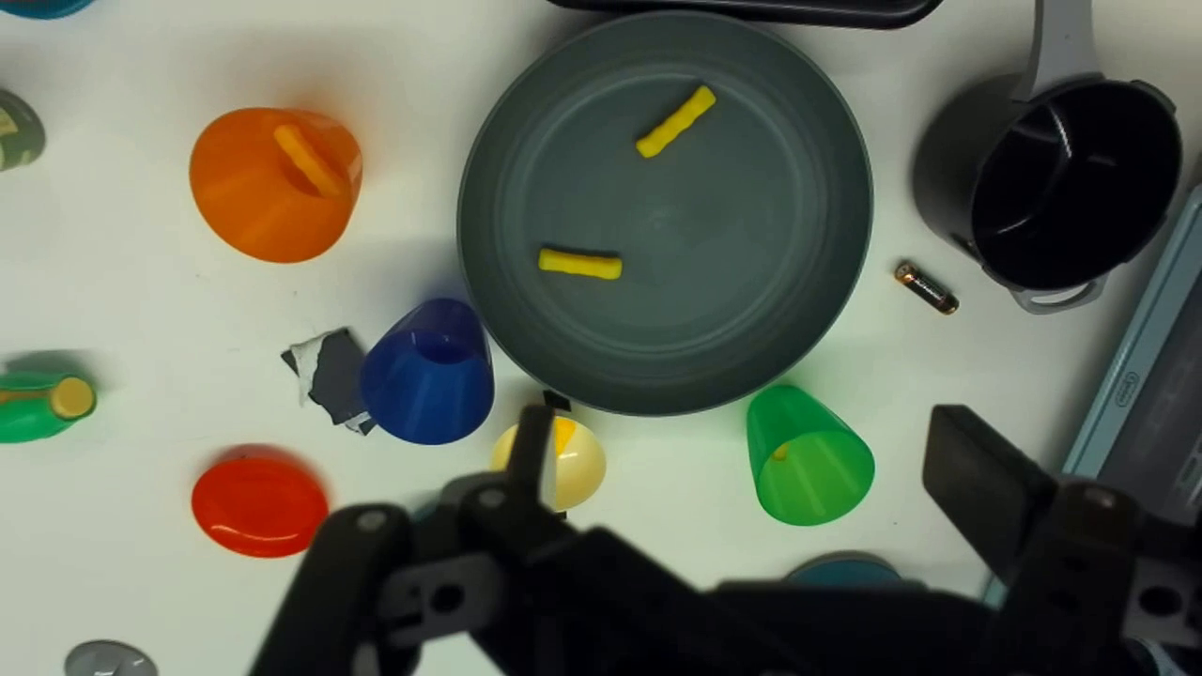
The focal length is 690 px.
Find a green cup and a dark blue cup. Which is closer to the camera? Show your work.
Green cup: pixel (811, 458), depth ≈ 50.6 cm
Dark blue cup: pixel (427, 364), depth ≈ 41.2 cm
Compare the depths: 41.2 < 50.6
Answer: dark blue cup
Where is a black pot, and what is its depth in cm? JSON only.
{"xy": [1049, 148], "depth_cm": 43.0}
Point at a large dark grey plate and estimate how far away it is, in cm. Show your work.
Pixel: (732, 219)
Edges: (474, 301), (856, 126)
Size in pixels = √((856 − 474)² + (301 − 126)²) = 420 px
Actual size ≈ 24.9 cm
Distance from the camera = focal length × actual size ÷ size in pixels = 690 × 24.9 ÷ 420 = 40.9 cm
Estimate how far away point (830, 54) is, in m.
0.408
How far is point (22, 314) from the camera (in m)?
0.450
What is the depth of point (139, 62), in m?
0.390
